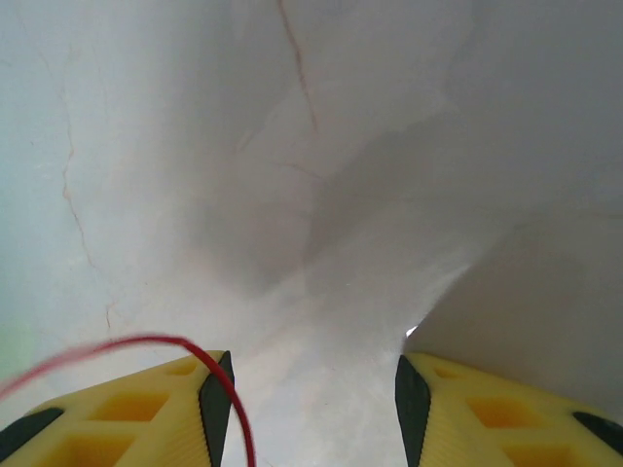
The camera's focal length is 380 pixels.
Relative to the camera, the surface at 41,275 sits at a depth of 173 millimetres.
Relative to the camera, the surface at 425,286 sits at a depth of 79 millimetres.
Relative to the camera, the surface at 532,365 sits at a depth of 76 millimetres.
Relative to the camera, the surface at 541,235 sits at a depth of 64 millimetres.
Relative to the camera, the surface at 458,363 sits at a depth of 84 millimetres.
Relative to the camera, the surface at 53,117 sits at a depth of 115 millimetres.
